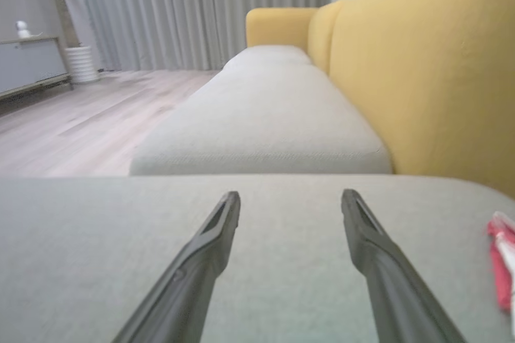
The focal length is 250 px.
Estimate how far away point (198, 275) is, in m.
0.072
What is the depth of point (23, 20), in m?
2.158
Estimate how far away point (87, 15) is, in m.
2.919
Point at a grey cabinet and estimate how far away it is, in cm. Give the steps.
Position in the image: (8, 66)
Edges: (9, 43), (14, 89)
Span in the image = sqrt((14 - 9)^2 + (89 - 43)^2) = 46 px
True span ≈ 34.3 cm
Distance from the camera = focal length * true span / span in the image = 250 * 34.3 / 46 = 186.4 cm
